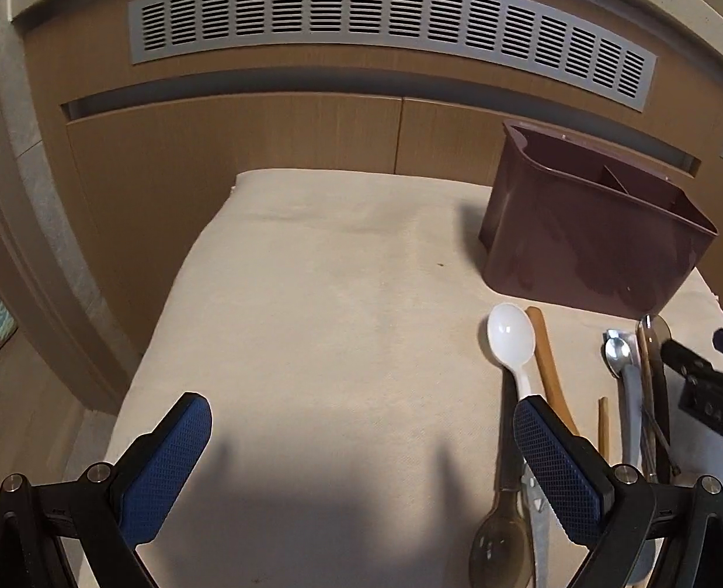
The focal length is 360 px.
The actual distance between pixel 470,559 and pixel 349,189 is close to 32.1 cm.
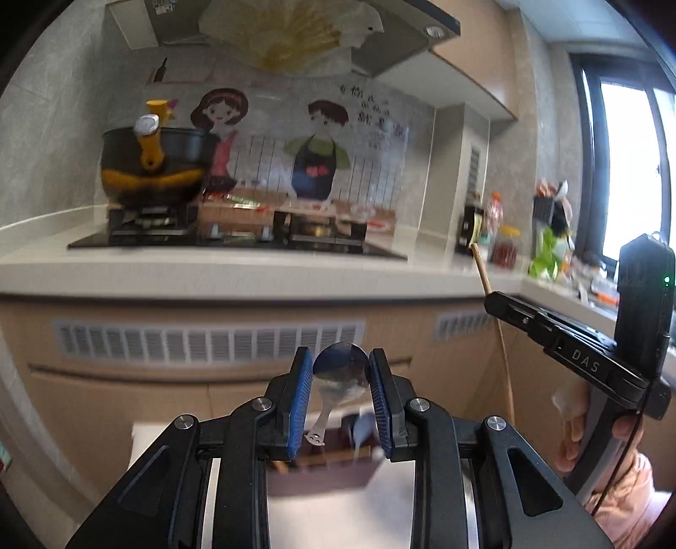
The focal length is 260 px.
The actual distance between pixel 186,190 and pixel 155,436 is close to 49.5 cm.
